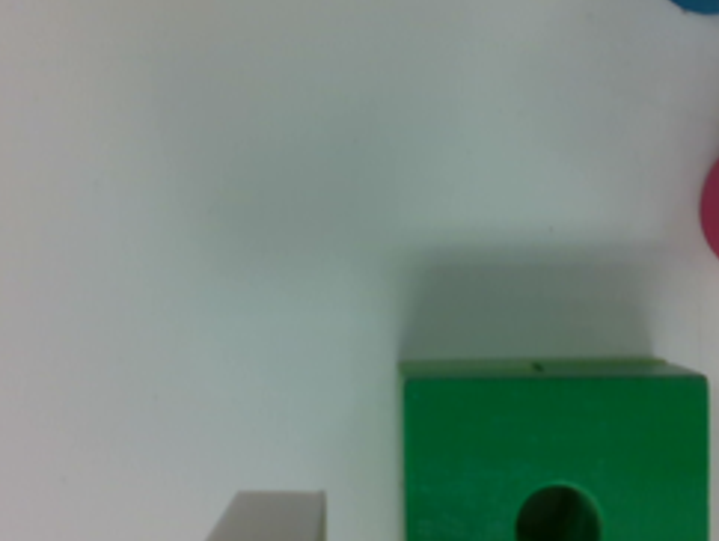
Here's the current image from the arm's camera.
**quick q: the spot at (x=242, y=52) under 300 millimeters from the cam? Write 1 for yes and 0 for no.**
1

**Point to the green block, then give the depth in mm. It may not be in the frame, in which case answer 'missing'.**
(x=557, y=488), 191 millimeters

